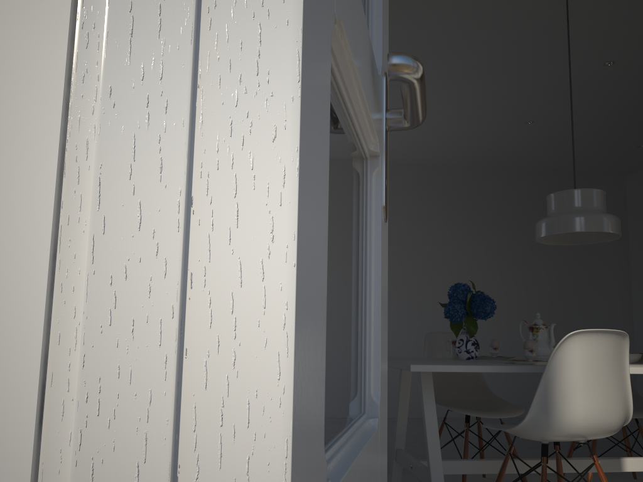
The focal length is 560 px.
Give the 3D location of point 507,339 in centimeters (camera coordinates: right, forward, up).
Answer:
(189, 568, -78)

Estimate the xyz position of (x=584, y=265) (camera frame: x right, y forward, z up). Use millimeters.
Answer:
(2798, 5910, -26)

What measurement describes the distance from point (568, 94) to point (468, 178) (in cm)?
179

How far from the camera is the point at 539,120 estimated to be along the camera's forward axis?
182 inches

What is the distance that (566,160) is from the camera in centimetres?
561

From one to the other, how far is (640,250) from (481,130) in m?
2.42

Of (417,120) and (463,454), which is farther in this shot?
(463,454)

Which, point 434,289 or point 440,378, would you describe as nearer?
point 440,378

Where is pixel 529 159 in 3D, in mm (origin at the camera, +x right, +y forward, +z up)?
(2091, 5607, 1039)

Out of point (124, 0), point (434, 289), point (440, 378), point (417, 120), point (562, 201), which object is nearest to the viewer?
point (124, 0)

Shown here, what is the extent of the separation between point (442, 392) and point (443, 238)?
9.48 ft

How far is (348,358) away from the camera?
5425 mm

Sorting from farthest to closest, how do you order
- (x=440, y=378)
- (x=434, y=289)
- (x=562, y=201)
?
(x=434, y=289) > (x=440, y=378) > (x=562, y=201)

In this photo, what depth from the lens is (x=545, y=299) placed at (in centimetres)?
580

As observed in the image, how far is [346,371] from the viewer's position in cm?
540

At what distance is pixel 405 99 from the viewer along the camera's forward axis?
27.4 inches

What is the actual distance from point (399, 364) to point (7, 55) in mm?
2136

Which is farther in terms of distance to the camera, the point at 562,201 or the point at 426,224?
the point at 426,224

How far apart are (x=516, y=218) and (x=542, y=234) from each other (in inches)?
134

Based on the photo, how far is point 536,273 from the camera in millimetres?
5818

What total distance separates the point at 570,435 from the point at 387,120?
1.58m

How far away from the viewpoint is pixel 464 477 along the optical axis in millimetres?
2625

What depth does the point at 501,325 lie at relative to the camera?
569 centimetres
